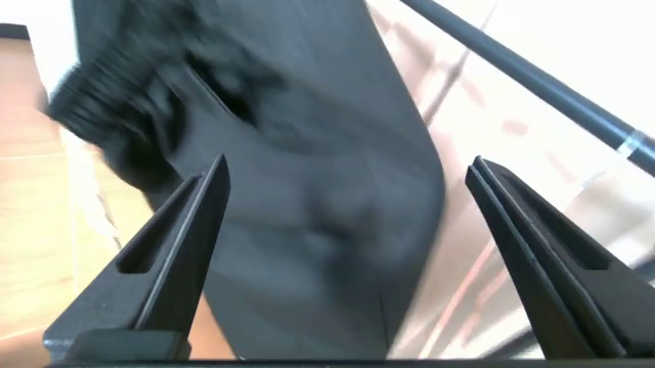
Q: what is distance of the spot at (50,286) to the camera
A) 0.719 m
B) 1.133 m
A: B)
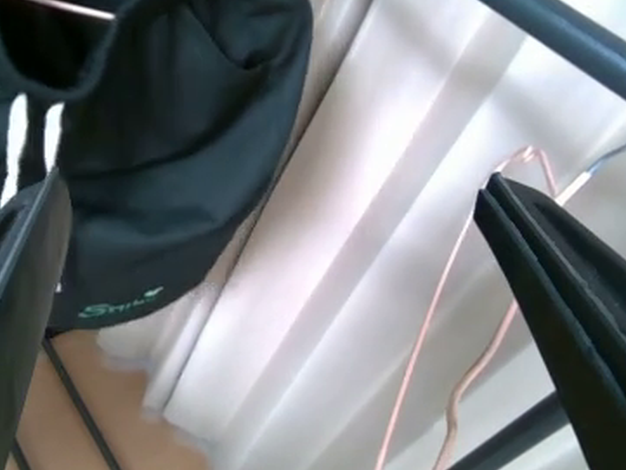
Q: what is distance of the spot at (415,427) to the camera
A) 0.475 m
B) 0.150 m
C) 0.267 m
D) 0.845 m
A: D)
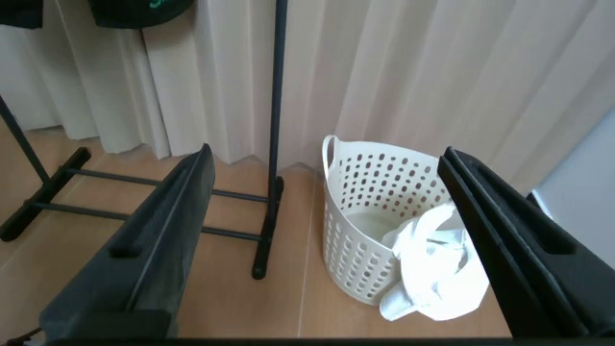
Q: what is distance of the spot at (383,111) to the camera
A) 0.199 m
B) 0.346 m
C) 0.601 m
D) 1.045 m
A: D)
